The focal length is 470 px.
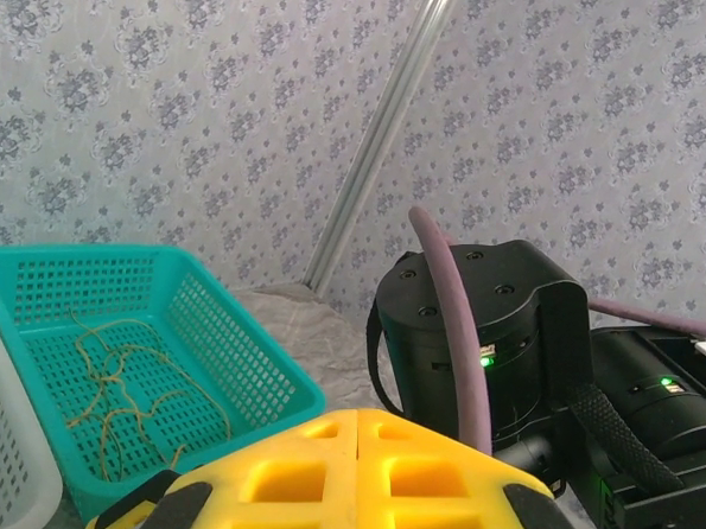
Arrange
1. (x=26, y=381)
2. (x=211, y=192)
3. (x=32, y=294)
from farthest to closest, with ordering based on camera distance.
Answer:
(x=211, y=192) > (x=32, y=294) > (x=26, y=381)

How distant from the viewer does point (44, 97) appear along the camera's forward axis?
48.3cm

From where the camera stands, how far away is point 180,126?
618mm

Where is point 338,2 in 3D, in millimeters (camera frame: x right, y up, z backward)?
(-22, 394, -694)

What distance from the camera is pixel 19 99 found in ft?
1.536

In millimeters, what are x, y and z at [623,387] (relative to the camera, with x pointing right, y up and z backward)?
(115, -52, -198)

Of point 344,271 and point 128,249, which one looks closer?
point 128,249

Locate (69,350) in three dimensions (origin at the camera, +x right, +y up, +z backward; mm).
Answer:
(-343, -104, -557)

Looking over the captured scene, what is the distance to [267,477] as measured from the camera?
0.234ft

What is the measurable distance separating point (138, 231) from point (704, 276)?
796 mm

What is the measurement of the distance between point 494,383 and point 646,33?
0.731m

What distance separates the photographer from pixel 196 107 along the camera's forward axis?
24.38 inches

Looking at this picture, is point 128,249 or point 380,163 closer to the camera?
point 128,249

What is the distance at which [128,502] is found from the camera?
7.29 inches

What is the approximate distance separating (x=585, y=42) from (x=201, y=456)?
769 mm

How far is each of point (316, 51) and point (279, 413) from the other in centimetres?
53.2

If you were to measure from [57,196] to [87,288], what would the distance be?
123mm

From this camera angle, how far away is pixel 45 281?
1.814ft

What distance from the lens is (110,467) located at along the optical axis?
17.78 inches

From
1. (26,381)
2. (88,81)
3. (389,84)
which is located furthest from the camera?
(389,84)

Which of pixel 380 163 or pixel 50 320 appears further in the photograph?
pixel 380 163

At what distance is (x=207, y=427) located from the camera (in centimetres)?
54.4

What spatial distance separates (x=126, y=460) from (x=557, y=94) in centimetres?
77.6
